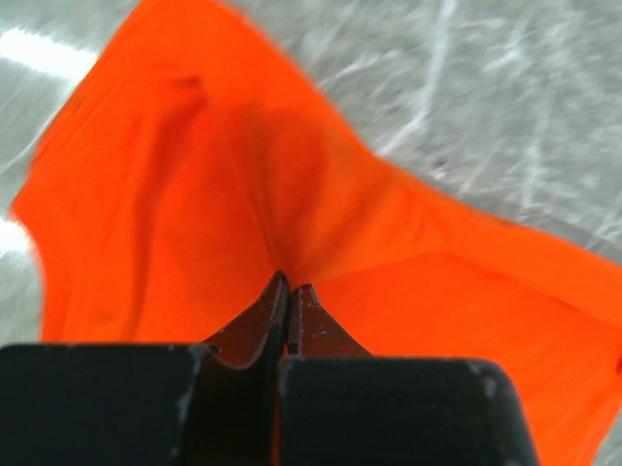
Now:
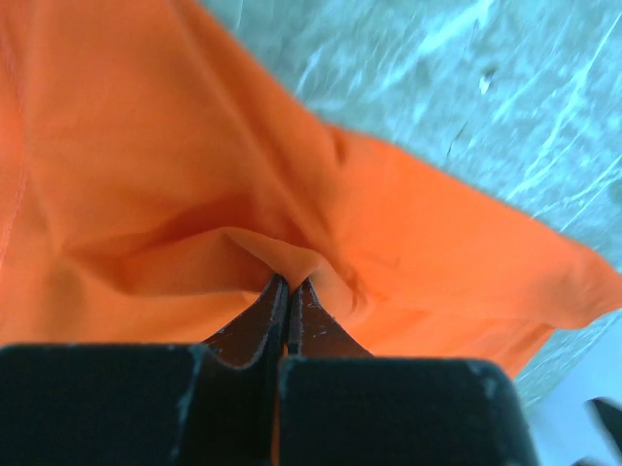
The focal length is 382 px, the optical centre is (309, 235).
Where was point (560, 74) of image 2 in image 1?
[509, 154]
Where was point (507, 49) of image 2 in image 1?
[451, 144]
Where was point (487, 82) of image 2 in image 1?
[441, 170]
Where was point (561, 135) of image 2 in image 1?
[536, 201]
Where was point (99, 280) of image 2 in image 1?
hidden
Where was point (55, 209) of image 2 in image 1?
[120, 302]
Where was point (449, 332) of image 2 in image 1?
hidden
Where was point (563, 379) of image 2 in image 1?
out of view
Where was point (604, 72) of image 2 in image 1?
[555, 144]
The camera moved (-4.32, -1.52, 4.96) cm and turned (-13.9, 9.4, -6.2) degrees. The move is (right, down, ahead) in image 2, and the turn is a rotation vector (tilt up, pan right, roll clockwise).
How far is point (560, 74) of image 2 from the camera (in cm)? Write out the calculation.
Match in image 1: (509, 154)
Lens distortion: small
Without the rotation = (509, 154) rotated by (13.9, -9.4, 6.2) degrees = (459, 80)
Parallax in x = 459 - 560 = -101 px
Pixels from centre = 459 - 309 = 150 px
Depth = (focal length × move right - pixels from centre × move ahead) / parallax = (382 × (-4.32) - 150 × 4.96) / (-101) = (-1650.24 - 744) / (-101) = -2394.24 / (-101) = 23.7 cm
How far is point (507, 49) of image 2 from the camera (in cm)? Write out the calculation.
Match in image 1: (451, 144)
Lens distortion: small
Without the rotation = (451, 144) rotated by (13.9, -9.4, 6.2) degrees = (406, 59)
Parallax in x = 406 - 507 = -101 px
Pixels from centre = 406 - 309 = 97 px
Depth = (focal length × move right - pixels from centre × move ahead) / parallax = (382 × (-4.32) - 97 × 4.96) / (-101) = (-1650.24 - 481.12) / (-101) = -2131.36 / (-101) = 21.1 cm
